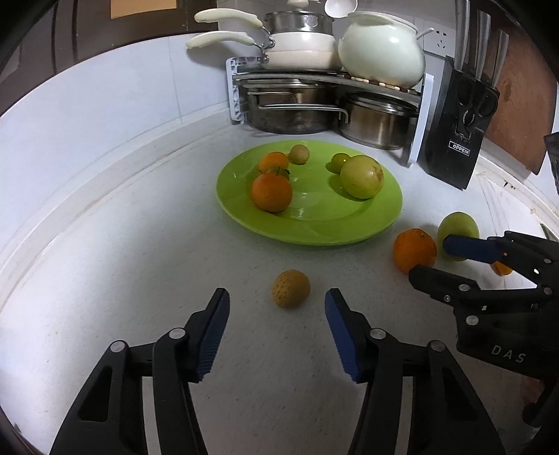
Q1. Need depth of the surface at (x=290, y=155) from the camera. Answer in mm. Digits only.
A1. 286

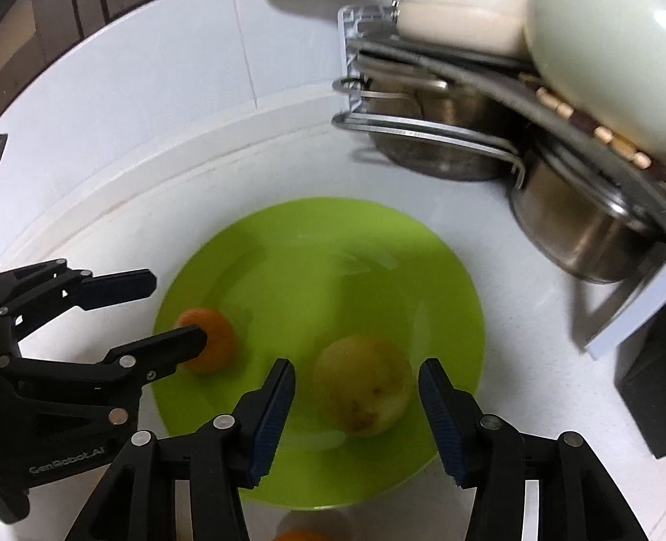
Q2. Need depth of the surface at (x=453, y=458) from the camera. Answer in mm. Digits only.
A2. 60

